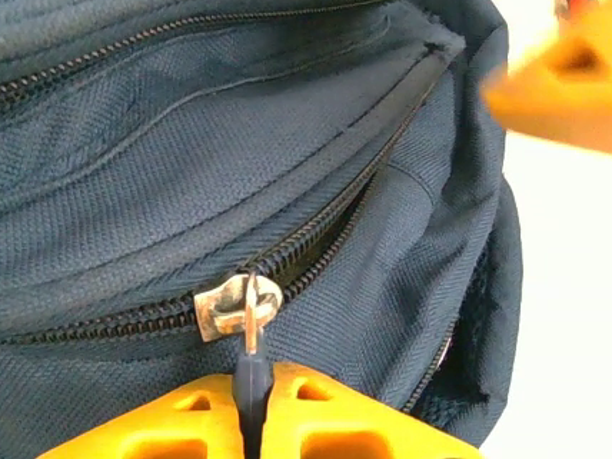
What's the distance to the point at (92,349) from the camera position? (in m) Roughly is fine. The point at (92,349) sits about 0.09 m away.
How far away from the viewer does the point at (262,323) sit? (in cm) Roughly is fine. Somewhere near 8 cm.
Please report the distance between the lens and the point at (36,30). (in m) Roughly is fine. About 0.08 m from the camera.
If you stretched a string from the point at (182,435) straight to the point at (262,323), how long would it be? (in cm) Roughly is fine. Straight line: 2 cm.
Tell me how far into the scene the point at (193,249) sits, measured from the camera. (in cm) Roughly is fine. The camera is 9 cm from the point at (193,249).
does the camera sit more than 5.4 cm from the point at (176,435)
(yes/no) yes
